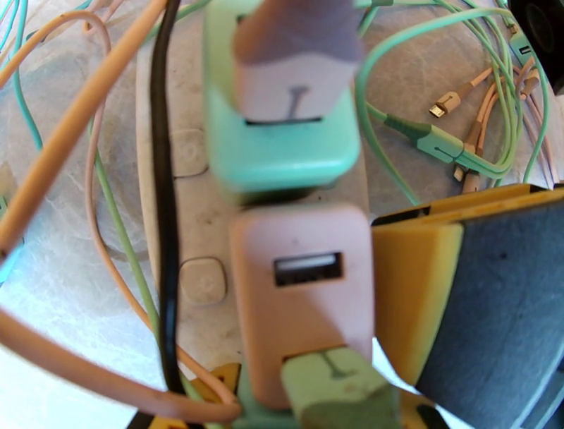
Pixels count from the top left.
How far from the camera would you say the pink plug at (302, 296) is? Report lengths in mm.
60 millimeters

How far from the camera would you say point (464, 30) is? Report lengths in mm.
126 millimeters

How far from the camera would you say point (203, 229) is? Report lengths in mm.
92 millimeters

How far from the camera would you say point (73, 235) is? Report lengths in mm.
115 millimeters

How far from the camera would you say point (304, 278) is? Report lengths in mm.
60 millimeters

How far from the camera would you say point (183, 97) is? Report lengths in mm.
86 millimeters

